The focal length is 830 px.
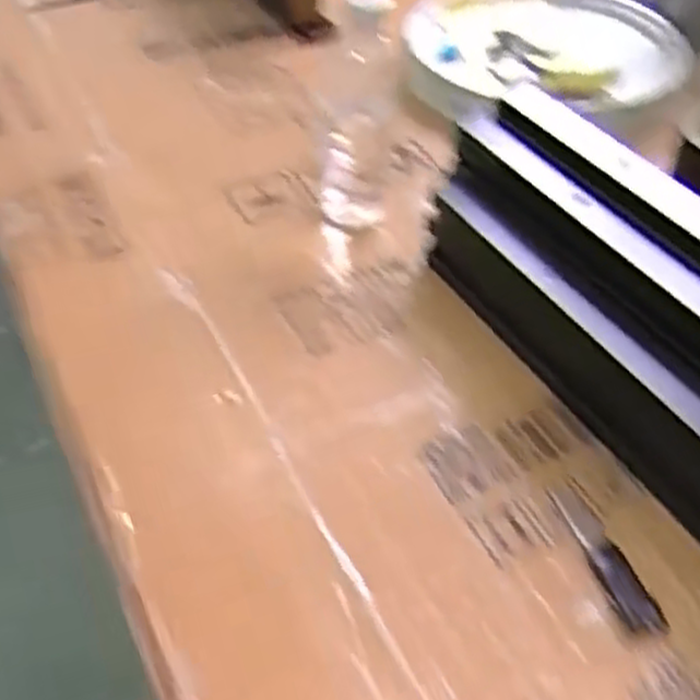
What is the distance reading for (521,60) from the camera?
0.845 metres

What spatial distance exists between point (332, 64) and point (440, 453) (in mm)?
563

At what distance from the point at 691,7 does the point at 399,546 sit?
70.8 cm

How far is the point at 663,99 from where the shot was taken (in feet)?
2.525

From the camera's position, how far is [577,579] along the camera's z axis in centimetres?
47.8

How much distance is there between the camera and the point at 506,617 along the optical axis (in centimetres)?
46.6

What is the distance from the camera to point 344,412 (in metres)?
0.567

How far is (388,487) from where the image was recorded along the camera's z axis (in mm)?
523

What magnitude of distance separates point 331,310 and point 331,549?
0.203 metres

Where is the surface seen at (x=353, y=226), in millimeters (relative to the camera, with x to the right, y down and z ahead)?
(3, -106, 715)

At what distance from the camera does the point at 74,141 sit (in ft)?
2.544

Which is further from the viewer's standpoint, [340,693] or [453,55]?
[453,55]

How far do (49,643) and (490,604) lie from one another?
3.930 feet

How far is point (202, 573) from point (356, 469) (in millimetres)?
115

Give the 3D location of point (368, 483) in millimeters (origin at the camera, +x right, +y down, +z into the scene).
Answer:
(12, 85, 525)

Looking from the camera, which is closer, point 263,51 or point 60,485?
point 263,51

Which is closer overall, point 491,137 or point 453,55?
point 491,137

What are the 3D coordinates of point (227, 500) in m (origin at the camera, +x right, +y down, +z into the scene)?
(-0.078, 0.097, 0.531)

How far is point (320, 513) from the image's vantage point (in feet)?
1.673

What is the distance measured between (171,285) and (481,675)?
0.389m

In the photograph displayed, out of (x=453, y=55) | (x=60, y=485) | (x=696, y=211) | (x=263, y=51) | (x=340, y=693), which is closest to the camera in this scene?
(x=340, y=693)

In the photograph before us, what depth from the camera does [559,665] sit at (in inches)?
17.58

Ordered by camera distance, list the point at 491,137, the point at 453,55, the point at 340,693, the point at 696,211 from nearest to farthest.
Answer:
the point at 340,693, the point at 696,211, the point at 491,137, the point at 453,55
